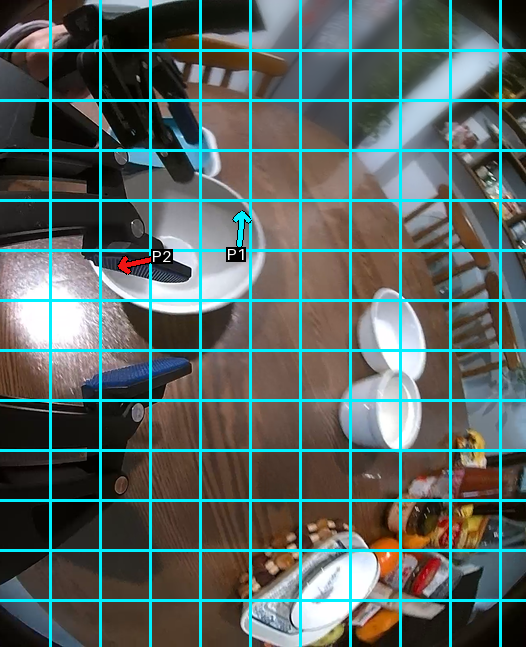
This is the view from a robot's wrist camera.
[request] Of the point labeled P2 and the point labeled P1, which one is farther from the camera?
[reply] the point labeled P1
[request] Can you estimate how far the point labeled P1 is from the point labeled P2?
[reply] 14.6 cm
